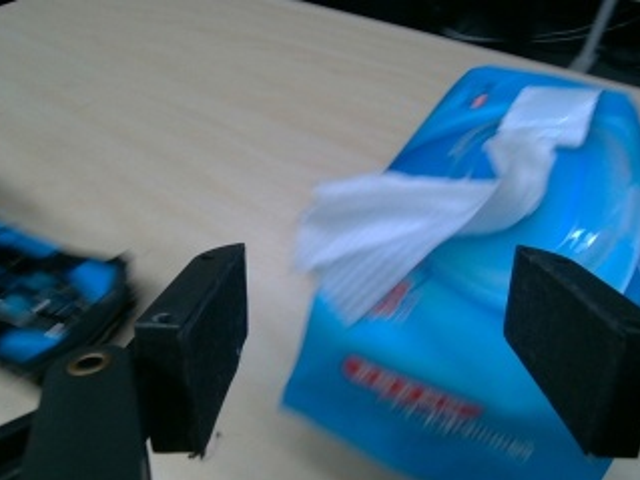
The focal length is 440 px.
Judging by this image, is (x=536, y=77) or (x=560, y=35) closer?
(x=536, y=77)

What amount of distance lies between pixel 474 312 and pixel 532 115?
0.353 ft

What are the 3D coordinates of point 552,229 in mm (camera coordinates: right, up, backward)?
(88, 4, -162)

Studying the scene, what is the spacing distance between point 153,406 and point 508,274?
12.8 centimetres

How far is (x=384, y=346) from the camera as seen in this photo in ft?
0.491

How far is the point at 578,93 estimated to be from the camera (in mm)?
208

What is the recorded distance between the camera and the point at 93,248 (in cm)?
26.5

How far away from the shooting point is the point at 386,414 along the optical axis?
156 millimetres

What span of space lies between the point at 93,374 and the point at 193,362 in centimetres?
1.4

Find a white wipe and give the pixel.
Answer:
(412, 221)

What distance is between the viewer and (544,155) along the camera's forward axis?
0.178 meters

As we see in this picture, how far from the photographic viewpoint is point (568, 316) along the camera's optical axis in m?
0.075

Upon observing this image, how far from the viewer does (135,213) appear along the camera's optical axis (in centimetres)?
28.2

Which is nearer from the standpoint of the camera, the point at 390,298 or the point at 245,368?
the point at 390,298

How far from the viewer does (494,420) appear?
5.37 inches

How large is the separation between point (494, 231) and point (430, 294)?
3.6cm

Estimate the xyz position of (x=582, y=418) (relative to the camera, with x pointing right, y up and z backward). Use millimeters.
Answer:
(44, -30, -71)

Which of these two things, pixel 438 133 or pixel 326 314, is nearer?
pixel 326 314
